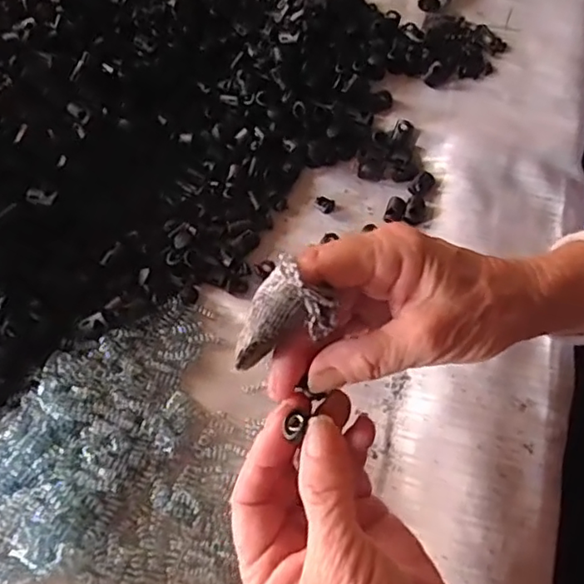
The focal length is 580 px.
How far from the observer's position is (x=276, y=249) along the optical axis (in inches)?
16.67

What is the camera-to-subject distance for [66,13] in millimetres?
451

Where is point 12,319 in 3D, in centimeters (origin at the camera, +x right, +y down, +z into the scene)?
(-17.0, 1.4, 38.4)

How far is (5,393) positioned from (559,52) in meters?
0.465

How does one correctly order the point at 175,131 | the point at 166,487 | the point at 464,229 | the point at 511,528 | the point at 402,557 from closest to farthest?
the point at 402,557
the point at 511,528
the point at 166,487
the point at 464,229
the point at 175,131

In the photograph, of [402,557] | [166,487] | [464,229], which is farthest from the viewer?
[464,229]

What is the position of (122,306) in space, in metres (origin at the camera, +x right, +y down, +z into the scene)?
(-0.108, 0.007, 0.396)

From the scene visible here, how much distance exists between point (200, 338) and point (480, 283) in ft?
0.692

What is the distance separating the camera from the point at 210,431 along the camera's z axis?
37.9 cm

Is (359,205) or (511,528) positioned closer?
(511,528)

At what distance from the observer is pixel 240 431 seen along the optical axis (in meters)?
0.381

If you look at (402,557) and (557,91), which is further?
(557,91)

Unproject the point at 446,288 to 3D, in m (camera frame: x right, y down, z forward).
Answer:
(0.068, -0.002, 0.248)

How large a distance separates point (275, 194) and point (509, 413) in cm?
22.3

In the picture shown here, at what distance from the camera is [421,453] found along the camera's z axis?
0.357 m

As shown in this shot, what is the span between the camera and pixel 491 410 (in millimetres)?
355

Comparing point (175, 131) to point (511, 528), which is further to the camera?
point (175, 131)

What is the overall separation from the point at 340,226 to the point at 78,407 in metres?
0.206

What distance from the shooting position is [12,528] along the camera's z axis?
358 millimetres

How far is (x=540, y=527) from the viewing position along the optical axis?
0.335 m

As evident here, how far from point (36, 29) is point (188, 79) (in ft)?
0.375

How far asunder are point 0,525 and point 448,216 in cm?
33.4

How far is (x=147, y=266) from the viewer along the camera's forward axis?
41.6 centimetres
